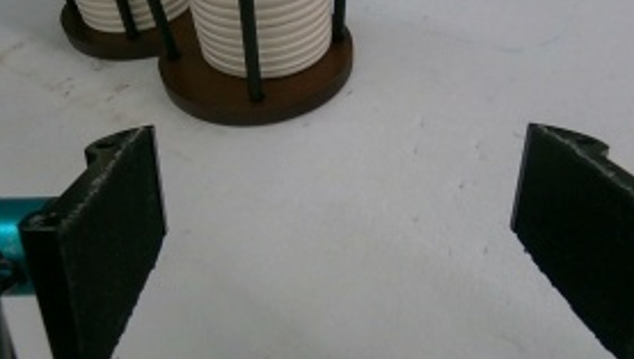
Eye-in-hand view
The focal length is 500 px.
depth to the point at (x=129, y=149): 95mm.
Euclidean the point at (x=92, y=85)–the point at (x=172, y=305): 157mm.
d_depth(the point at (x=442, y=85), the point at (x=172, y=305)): 81mm.
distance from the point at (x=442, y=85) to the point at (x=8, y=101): 238mm.
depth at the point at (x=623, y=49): 277mm.
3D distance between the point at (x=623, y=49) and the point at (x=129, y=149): 281mm.
